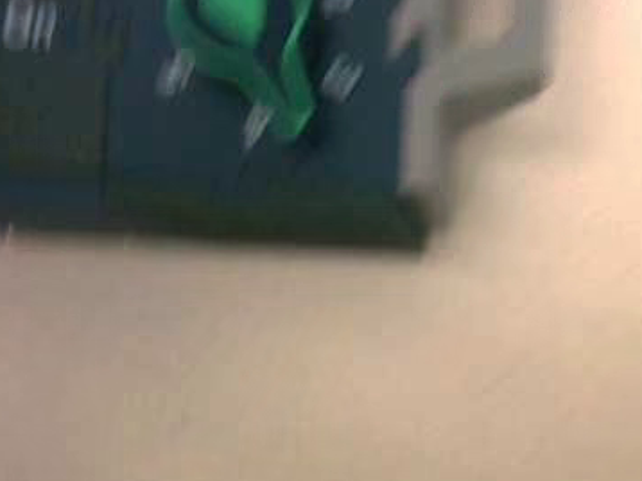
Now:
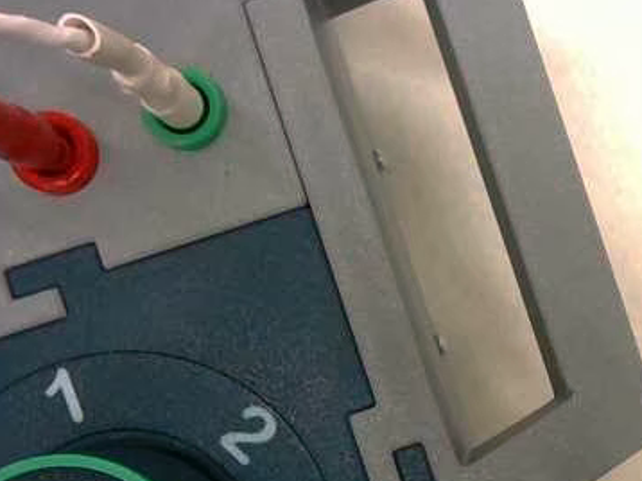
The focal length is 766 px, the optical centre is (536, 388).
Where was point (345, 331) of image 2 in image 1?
out of view
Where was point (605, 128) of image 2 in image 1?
out of view
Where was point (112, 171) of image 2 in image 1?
out of view
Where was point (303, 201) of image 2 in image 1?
out of view
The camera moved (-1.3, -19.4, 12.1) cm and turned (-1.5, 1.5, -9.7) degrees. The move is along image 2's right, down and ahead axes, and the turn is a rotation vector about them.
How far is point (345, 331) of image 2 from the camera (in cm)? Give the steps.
Same point in image 1: out of view, so can't triangulate
Depth by eye ≈ 14.2 cm
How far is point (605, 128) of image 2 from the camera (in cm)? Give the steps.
Same point in image 1: out of view, so can't triangulate
Depth by eye ≈ 22.8 cm
